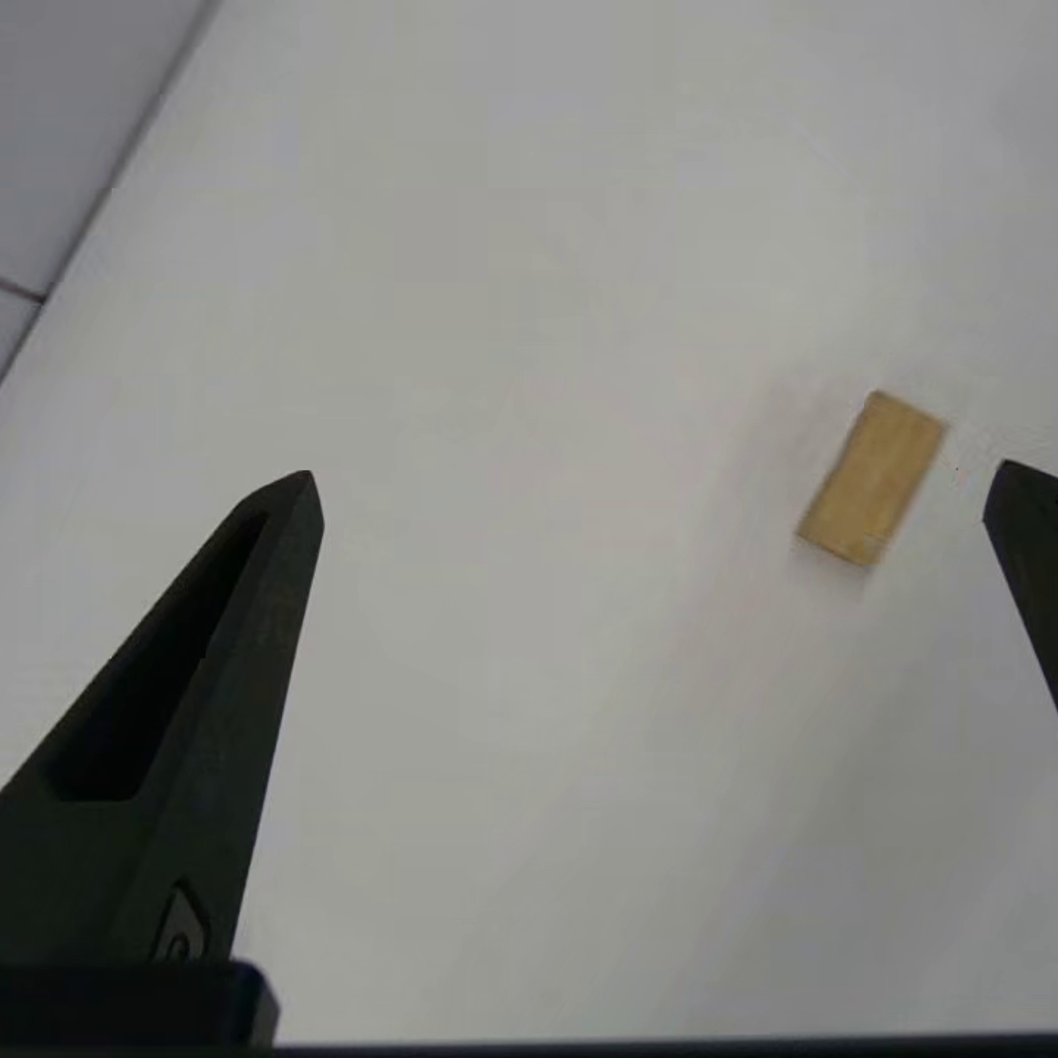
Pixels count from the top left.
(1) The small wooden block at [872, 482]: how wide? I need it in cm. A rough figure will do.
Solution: Approx. 3 centimeters.
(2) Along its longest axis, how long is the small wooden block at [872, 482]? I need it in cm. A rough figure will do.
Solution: Approx. 6 centimeters.
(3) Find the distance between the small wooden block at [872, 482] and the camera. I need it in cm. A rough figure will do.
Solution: Approx. 34 centimeters.
